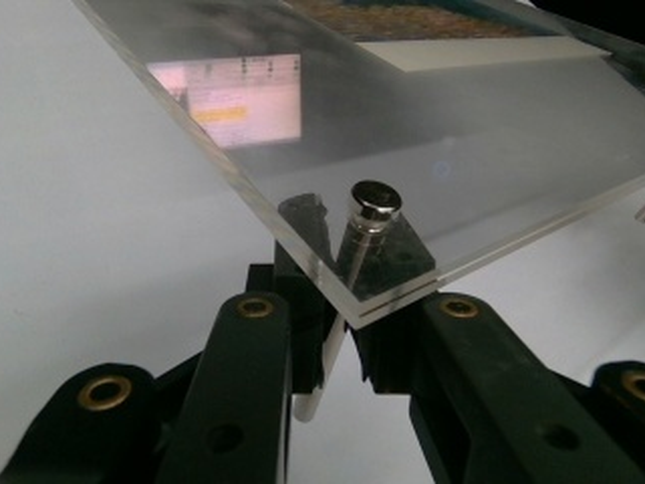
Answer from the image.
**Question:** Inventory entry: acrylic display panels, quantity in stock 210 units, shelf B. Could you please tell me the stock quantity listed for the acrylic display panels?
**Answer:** The listed stock quantity is 210 units.

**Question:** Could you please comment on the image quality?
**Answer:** The image is somewhat soft and grainy, with a bright screen-like reflection on the clear panel.

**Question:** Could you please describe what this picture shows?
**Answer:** A black two-fingered gripper is positioned at the corner of a clear, layered panel that has a shiny metal fastener through it, above a plain pale surface.

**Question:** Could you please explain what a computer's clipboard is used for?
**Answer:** It temporarily holds copied or cut data so that it can be pasted elsewhere.

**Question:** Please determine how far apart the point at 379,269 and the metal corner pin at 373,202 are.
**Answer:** I get 0.5 in.

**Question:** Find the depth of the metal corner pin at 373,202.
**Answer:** 3.1 in or so.

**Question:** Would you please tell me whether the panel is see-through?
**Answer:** Yes, it is see-through.

